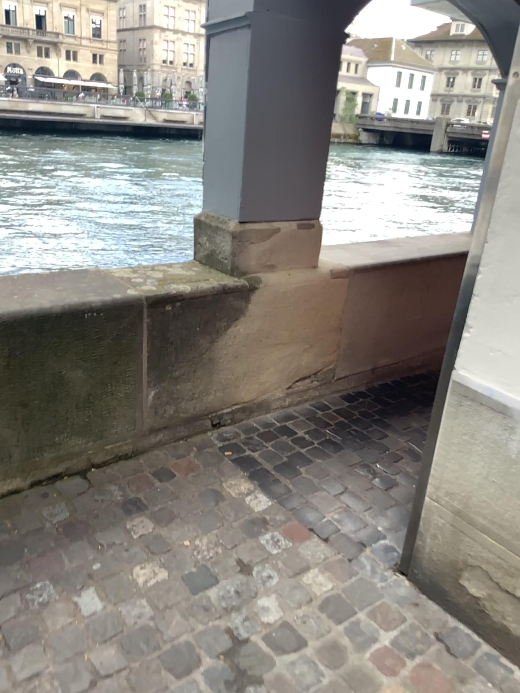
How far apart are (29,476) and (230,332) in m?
0.96

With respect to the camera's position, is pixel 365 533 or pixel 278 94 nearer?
pixel 365 533

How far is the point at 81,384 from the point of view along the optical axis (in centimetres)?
209

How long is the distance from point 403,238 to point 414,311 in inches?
18.4

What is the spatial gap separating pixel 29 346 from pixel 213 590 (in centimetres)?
99

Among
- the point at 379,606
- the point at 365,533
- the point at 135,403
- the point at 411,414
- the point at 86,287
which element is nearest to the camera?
the point at 379,606

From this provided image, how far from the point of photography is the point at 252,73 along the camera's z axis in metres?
2.20

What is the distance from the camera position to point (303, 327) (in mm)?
2701

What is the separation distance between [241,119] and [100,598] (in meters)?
1.78

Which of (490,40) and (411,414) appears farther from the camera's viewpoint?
(490,40)

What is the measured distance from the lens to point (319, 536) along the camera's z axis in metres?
1.95

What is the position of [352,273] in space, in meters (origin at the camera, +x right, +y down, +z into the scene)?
(0.45, -0.32, 2.79)

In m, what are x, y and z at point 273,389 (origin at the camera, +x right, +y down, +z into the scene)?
(0.07, 0.24, 2.72)

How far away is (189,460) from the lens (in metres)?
2.32

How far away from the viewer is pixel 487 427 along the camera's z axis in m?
1.46

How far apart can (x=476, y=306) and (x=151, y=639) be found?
124 centimetres

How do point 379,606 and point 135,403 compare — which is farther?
point 135,403

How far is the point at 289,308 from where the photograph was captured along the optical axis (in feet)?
8.56

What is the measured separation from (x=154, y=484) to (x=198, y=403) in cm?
44

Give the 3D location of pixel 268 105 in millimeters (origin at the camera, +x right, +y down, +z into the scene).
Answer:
(36, -927, 2271)

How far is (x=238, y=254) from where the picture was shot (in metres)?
2.42

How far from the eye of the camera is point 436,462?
1.64 m

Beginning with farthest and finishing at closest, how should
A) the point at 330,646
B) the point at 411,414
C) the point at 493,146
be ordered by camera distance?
the point at 411,414 → the point at 330,646 → the point at 493,146
